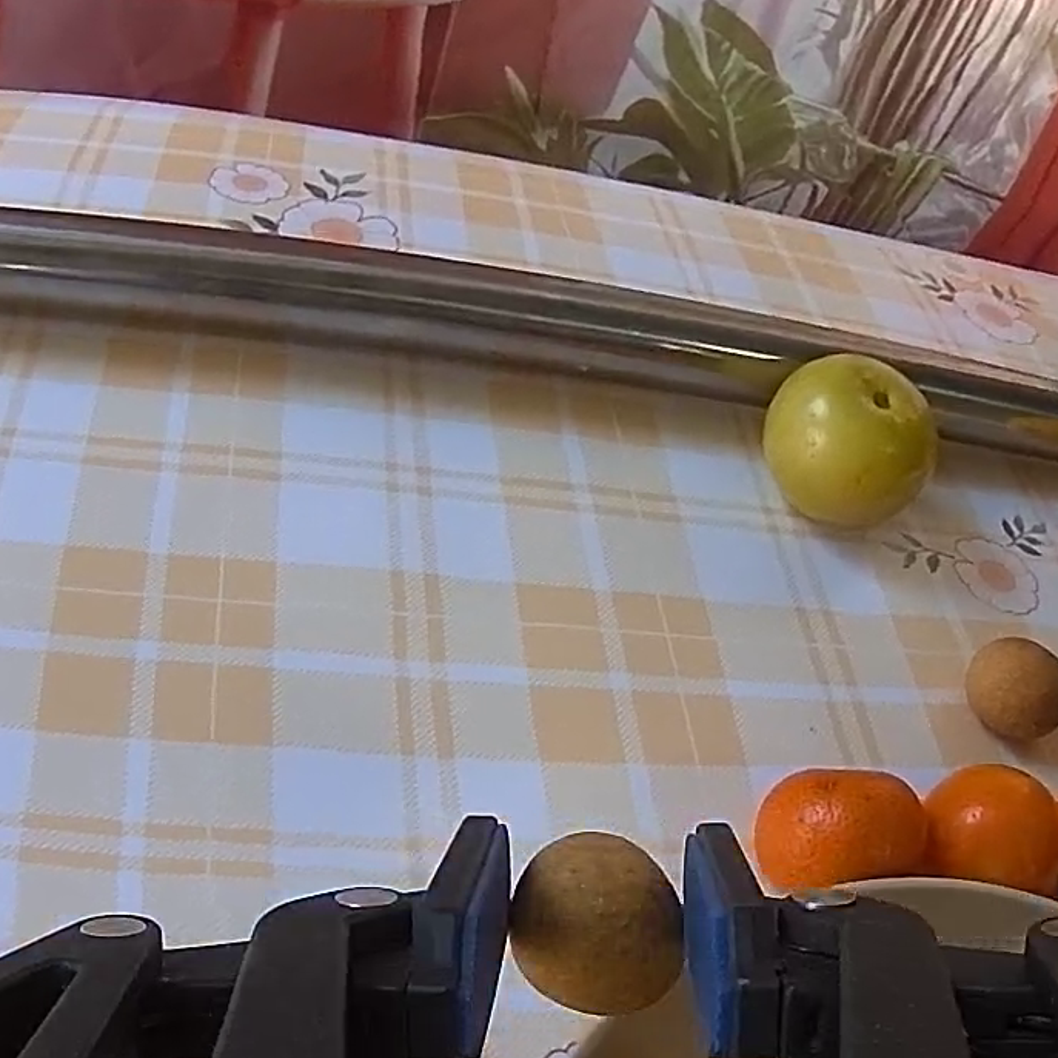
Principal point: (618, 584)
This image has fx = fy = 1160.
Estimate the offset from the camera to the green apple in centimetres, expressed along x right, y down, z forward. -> (6.8, -3.9, 29.9)
